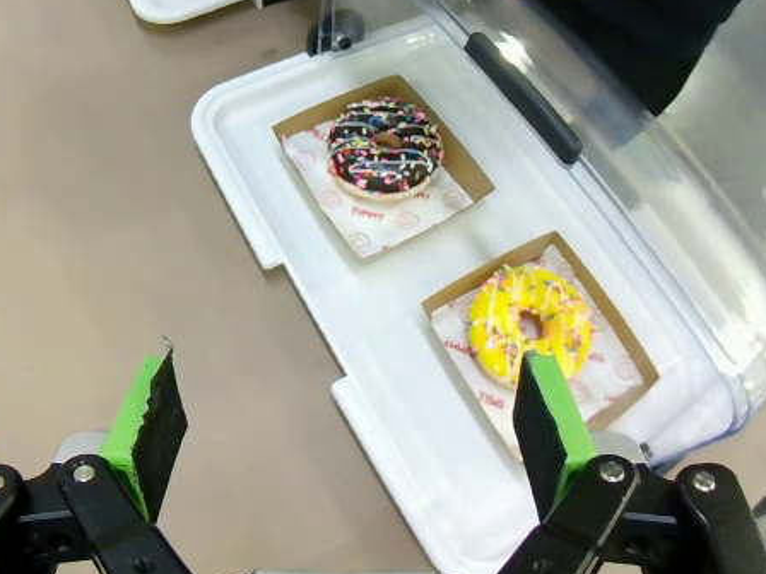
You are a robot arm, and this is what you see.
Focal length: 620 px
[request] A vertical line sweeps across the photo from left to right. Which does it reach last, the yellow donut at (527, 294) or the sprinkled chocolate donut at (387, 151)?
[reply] the yellow donut
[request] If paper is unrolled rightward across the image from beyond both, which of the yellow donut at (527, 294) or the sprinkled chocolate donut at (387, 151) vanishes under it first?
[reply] the sprinkled chocolate donut
